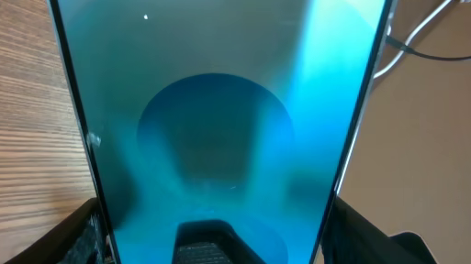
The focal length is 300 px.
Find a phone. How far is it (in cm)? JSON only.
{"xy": [220, 36], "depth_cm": 6.7}
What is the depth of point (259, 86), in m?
0.07
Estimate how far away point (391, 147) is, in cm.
69.5
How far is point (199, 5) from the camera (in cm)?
6.5
